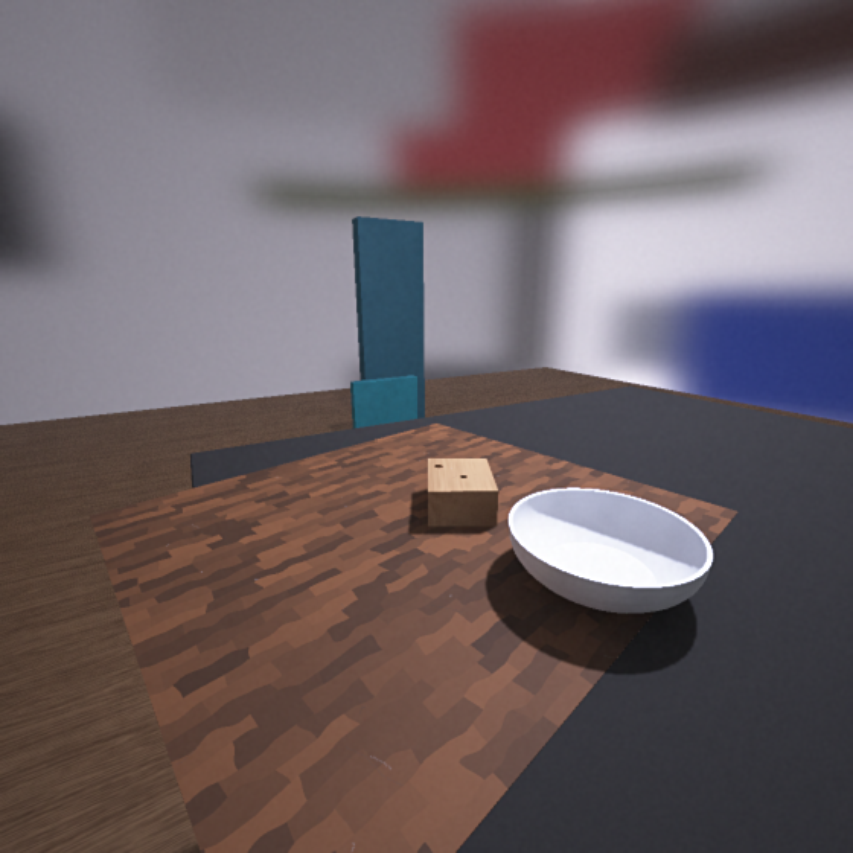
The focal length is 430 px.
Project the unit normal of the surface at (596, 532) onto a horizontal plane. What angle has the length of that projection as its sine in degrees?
36

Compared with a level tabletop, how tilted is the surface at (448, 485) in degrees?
2

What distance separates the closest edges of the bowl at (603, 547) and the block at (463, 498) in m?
0.03

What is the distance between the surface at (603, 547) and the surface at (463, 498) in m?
0.11

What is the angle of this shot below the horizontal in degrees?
17

